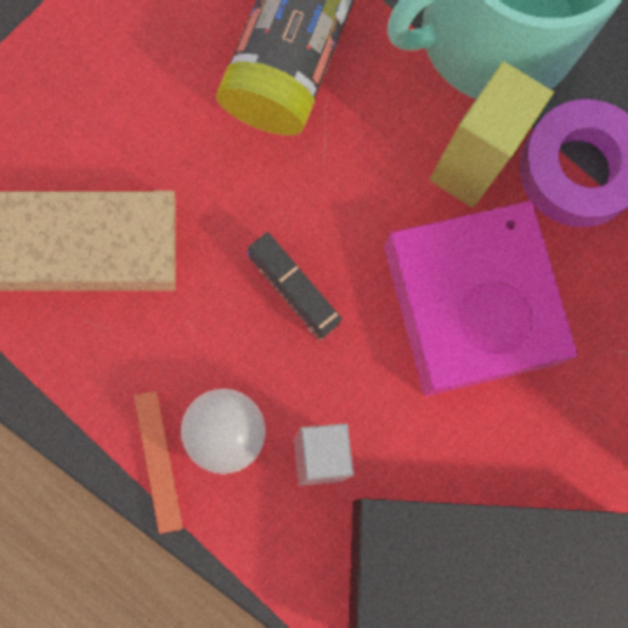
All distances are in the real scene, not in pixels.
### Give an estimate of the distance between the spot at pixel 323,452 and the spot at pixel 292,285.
9 cm.

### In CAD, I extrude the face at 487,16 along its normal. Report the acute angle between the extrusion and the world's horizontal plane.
1°.

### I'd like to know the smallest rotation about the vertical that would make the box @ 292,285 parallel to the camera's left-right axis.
50°.

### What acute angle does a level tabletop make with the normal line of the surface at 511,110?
90°.

